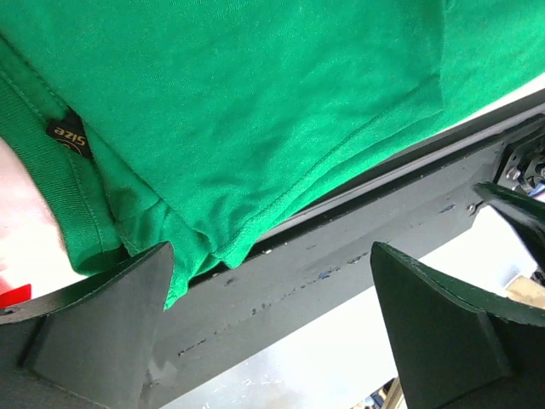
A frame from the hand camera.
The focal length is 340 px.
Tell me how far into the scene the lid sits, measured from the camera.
This photo doesn't show any lid.

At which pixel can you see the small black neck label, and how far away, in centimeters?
(69,135), 13.5 cm

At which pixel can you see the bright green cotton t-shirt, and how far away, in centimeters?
(256,102), 16.4 cm

